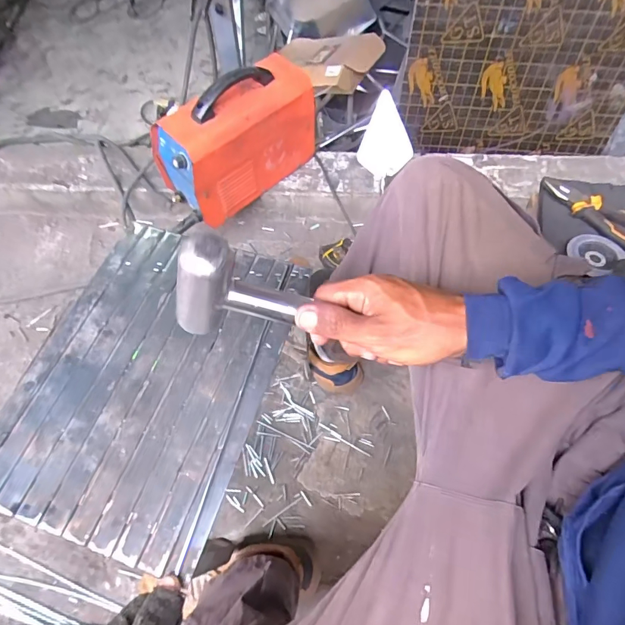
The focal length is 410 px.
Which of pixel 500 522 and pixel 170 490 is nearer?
pixel 500 522

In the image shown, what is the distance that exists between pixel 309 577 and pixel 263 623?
21.1 centimetres

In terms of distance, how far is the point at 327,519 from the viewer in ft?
2.367

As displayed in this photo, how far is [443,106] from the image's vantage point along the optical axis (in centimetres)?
101.2

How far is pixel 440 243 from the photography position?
1.374ft

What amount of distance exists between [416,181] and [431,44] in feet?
2.125

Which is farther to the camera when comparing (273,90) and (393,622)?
(273,90)

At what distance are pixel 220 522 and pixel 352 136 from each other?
3.703 ft

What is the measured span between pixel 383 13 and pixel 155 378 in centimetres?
158.8

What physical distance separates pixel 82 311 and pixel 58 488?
7.62 inches

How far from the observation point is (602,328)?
279 millimetres

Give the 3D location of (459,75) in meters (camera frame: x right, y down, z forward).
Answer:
(0.343, -0.554, 0.952)

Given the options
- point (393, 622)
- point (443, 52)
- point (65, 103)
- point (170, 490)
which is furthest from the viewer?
point (65, 103)

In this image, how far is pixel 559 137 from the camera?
1.040 metres

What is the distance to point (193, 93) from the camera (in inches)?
65.21

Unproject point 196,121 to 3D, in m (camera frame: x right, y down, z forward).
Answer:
(-0.218, -0.358, 0.762)

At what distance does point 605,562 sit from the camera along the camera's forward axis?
0.907 feet

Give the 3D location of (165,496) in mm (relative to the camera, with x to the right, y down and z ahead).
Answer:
(-139, 174, 385)

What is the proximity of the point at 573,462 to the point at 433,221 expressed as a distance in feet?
0.840

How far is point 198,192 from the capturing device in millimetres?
804

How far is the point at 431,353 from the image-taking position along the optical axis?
0.990 feet

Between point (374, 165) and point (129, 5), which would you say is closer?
point (374, 165)

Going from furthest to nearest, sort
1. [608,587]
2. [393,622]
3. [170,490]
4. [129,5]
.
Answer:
[129,5] → [170,490] → [393,622] → [608,587]
